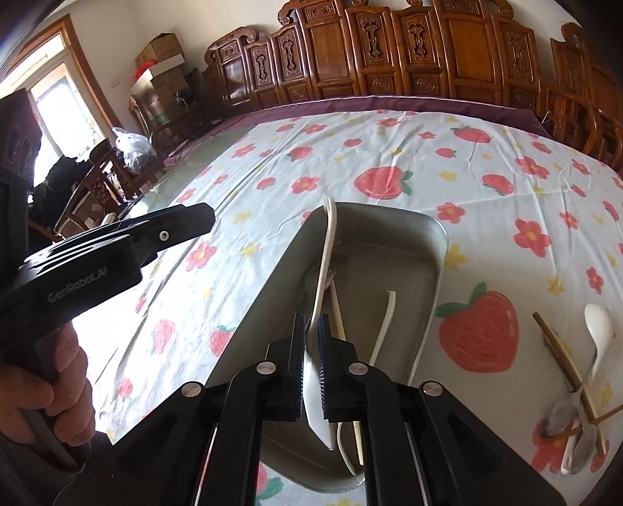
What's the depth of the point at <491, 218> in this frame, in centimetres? Around 21.5 centimetres.
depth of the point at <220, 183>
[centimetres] Around 44.8 centimetres.
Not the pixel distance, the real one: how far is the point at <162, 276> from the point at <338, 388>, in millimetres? Around 347 millimetres.
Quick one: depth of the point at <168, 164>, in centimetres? Around 125.0 centimetres.
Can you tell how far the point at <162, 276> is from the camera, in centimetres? Around 32.0 centimetres.
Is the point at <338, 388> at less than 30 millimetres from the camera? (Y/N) N.
